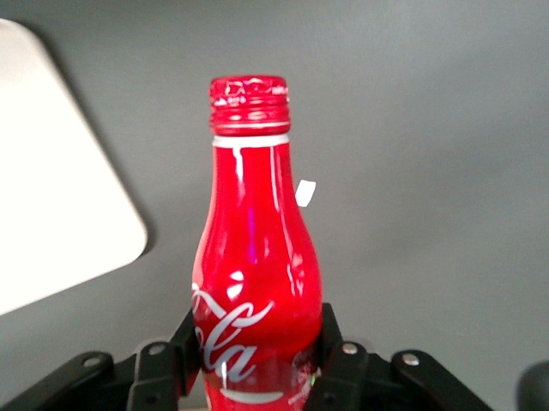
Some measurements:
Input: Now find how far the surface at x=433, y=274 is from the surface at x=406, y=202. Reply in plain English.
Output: About 102 millimetres apart.
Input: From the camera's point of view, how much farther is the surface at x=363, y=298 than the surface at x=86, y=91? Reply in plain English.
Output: 78 millimetres, approximately.
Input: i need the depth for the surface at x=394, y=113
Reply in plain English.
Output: Roughly 347 millimetres.
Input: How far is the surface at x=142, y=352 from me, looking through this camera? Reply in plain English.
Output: I'd say 105 millimetres.
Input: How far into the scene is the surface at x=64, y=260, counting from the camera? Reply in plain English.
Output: That's 369 millimetres.
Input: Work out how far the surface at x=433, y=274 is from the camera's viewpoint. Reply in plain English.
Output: I'd say 401 millimetres.
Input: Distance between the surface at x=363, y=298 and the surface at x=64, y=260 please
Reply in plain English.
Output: My estimate is 351 millimetres.
